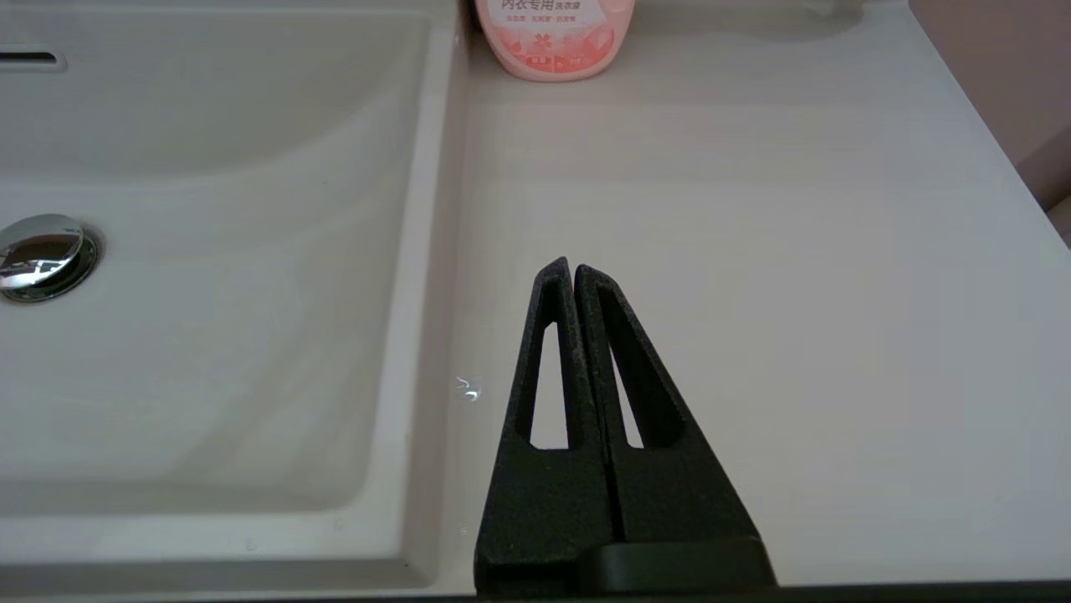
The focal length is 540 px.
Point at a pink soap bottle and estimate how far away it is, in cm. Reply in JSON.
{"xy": [555, 38], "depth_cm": 36.6}
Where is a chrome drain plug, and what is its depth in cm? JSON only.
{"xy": [50, 254], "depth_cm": 37.3}
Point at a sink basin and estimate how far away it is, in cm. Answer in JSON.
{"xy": [224, 386], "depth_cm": 32.1}
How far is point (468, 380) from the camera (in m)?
0.283
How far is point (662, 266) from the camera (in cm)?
31.7
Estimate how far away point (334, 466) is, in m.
0.279
